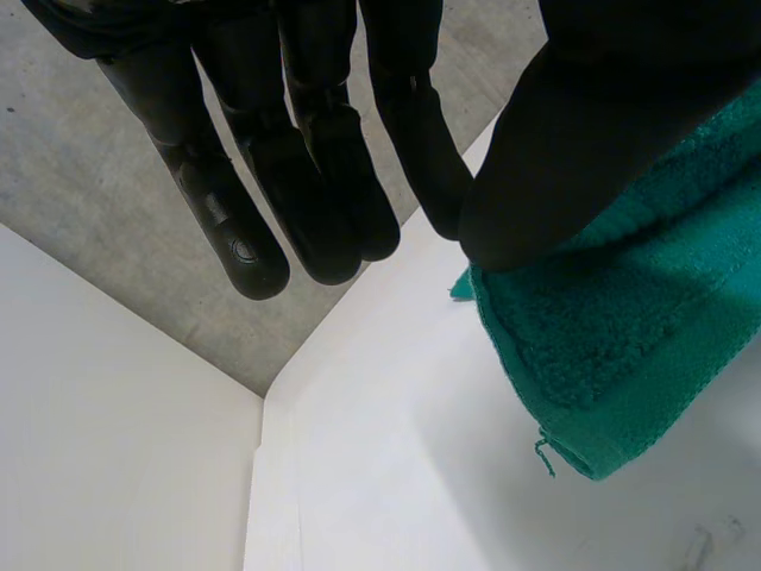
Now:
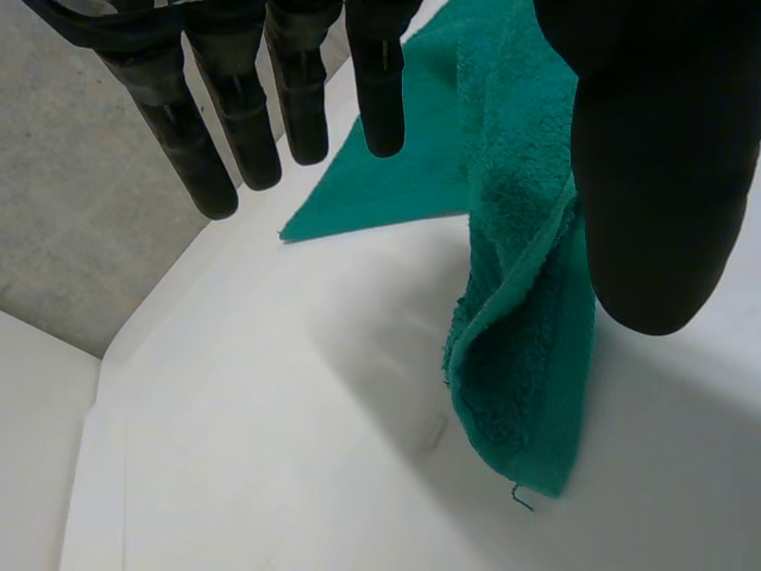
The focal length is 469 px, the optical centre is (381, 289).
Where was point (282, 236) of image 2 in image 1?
[452, 293]
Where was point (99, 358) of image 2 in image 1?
[262, 397]
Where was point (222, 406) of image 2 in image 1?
[400, 467]
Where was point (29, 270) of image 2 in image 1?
[212, 314]
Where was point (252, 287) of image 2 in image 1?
[420, 344]
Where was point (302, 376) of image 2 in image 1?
[493, 449]
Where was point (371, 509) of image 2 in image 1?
out of view
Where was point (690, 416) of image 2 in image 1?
out of view
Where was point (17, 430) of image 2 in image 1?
[203, 461]
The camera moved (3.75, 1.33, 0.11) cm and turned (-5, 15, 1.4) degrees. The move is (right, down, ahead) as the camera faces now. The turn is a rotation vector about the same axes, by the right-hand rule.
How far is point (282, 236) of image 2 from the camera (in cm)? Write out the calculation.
Match in image 1: (452, 293)
Lens distortion: small
Corrected for the turn = (452, 293) rotated by (5, -15, -1.4) degrees = (328, 252)
Disparity in x = 328 - 282 = 46 px
Pixels from centre = 328 - 381 = -53 px
Depth = (focal length * move right - pixels from centre * move ahead) / disparity = (469 * 3.75 - (-53) * 0.11) / 46 = (1758.75 - (-5.83)) / 46 = 1764.58 / 46 = 38.4 cm
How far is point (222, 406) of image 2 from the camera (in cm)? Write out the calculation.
Match in image 1: (400, 467)
Lens distortion: small
Corrected for the turn = (400, 467) rotated by (5, -15, -1.4) degrees = (281, 426)
Disparity in x = 281 - 222 = 59 px
Pixels from centre = 281 - 381 = -100 px
Depth = (focal length * move right - pixels from centre * move ahead) / disparity = (469 * 3.75 - (-100) * 0.11) / 59 = (1758.75 - (-11)) / 59 = 1769.75 / 59 = 30.0 cm
